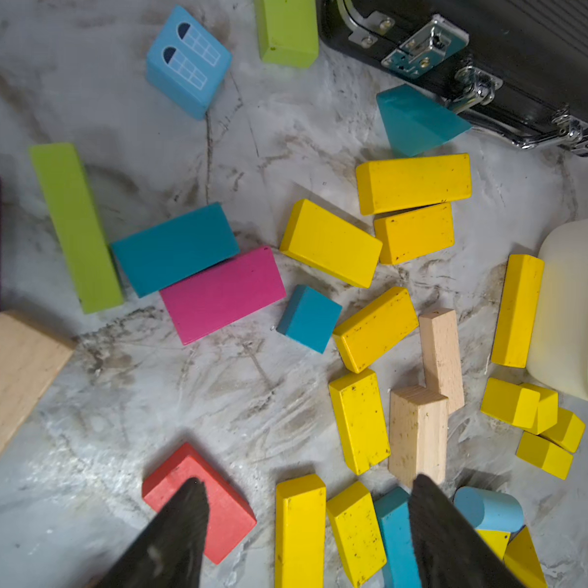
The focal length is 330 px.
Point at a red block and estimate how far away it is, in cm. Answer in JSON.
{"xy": [231, 525], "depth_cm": 18.2}
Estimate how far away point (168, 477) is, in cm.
16.5
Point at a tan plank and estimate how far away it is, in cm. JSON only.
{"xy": [9, 393], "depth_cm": 13.5}
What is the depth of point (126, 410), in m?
0.17
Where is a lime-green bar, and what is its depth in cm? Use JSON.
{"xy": [58, 166], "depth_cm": 12.3}
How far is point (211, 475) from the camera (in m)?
0.17
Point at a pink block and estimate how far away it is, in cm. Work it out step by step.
Location: (208, 301)
Opposite edges: (171, 318), (277, 270)
Size in the image = √((277 − 171)² + (318 − 270)²) = 116 px
True size ≈ 5.8 cm
Distance from the camera = focal length × true size / size in the image = 330 × 5.8 / 116 = 16.5 cm
